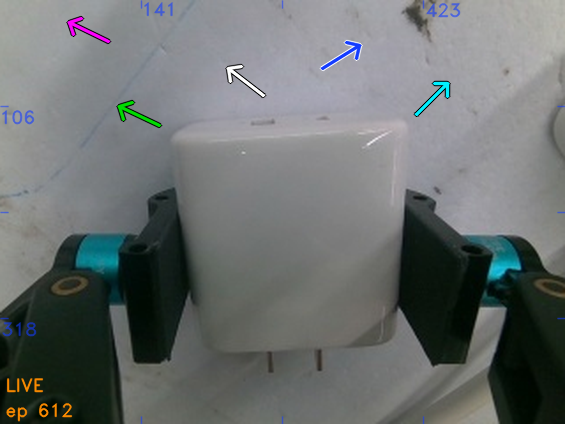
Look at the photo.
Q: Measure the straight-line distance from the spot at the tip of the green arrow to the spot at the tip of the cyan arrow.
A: around 3 in
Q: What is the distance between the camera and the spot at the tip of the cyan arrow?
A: around 4 in
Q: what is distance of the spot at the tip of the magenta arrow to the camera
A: around 3 in
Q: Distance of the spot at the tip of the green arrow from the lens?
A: around 4 in
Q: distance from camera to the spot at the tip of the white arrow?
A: around 4 in
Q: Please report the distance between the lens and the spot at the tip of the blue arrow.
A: around 4 in
